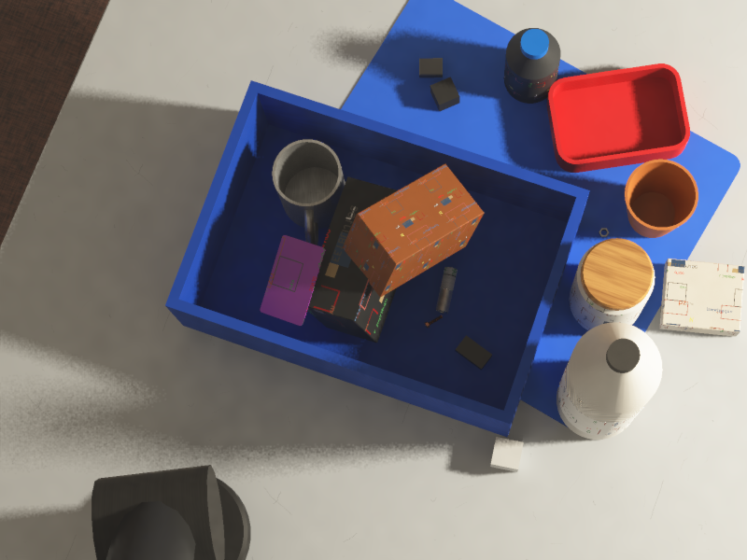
**For my depth test, please say which of the bottle @ [608, 380] and the box @ [702, 297] is the farther object.**
The box.

**Tell me the distance between the spot at [86, 525] and the bottle @ [608, 380].**
About 0.62 m.

**Estimate depth: the block @ [430, 67].**
About 1.94 m.

